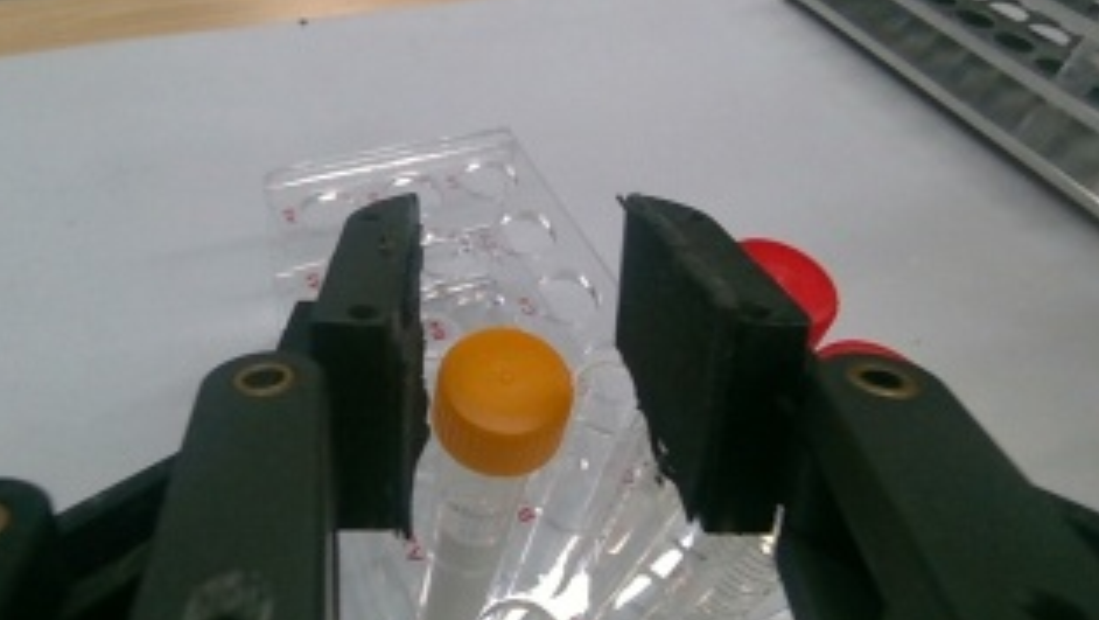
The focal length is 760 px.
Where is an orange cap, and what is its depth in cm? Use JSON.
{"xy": [502, 397], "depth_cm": 9.7}
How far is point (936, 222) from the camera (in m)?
0.334
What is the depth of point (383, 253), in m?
0.093
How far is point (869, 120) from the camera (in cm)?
38.5
